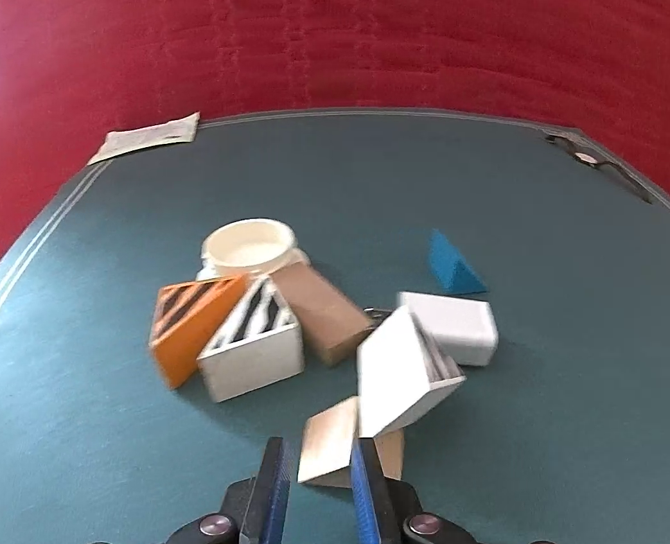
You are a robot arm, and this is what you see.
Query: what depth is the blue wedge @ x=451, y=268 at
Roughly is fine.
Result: about 210 mm
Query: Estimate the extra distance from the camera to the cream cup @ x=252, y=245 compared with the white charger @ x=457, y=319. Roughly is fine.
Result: about 53 mm
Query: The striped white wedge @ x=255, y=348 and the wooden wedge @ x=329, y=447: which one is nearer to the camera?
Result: the wooden wedge
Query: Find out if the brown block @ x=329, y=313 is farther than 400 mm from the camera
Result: no
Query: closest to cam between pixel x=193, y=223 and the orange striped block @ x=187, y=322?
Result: the orange striped block @ x=187, y=322
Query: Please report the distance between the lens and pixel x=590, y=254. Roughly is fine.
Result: about 265 mm
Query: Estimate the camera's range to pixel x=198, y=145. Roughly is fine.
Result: about 449 mm
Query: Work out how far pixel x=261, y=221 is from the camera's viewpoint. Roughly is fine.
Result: about 239 mm
